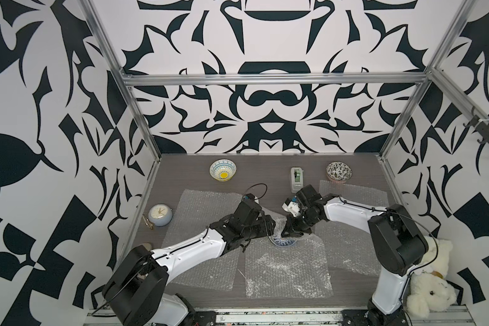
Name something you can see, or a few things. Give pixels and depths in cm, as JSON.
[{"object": "yellow centre patterned bowl", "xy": [221, 170], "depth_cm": 114.3}]
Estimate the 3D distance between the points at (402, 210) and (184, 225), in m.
0.783
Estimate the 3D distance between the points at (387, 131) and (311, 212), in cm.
70.7
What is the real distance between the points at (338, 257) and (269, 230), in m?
0.316
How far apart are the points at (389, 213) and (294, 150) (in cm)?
75.6
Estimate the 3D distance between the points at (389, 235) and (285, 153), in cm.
81.9
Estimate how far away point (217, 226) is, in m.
0.629
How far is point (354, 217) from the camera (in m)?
0.592
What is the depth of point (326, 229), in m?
0.955
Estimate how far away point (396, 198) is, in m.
1.090
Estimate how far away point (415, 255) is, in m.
0.507
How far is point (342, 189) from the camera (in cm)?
108.0
